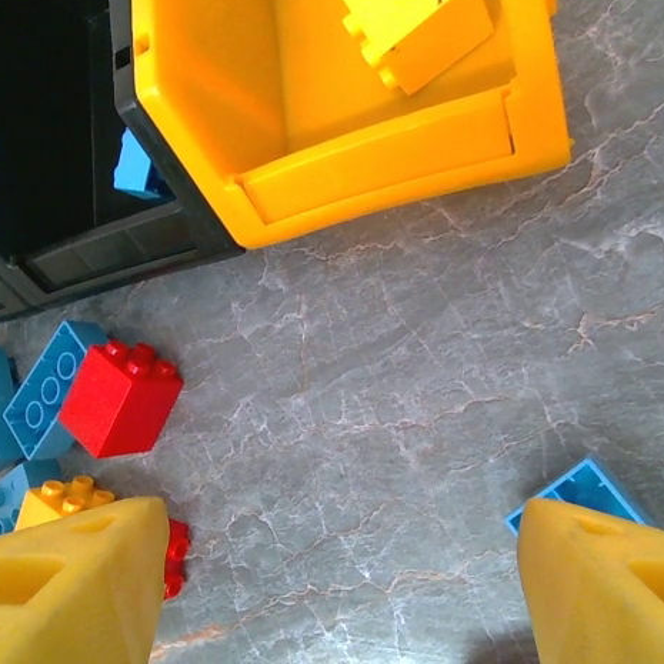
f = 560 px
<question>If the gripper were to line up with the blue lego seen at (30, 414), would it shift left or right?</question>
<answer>left</answer>
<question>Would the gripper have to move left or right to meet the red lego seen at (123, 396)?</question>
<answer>left</answer>
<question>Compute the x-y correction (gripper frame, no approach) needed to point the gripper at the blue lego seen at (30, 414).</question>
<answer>left 0.155 m, then down 0.091 m</answer>
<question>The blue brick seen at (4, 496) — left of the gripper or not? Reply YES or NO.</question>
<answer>YES</answer>
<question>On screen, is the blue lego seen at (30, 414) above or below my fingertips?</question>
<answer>above</answer>
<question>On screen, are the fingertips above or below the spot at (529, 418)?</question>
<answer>below</answer>
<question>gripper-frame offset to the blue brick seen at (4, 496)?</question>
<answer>left 0.171 m, then down 0.131 m, then forward 0.143 m</answer>
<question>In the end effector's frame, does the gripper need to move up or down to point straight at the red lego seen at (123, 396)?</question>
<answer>down</answer>
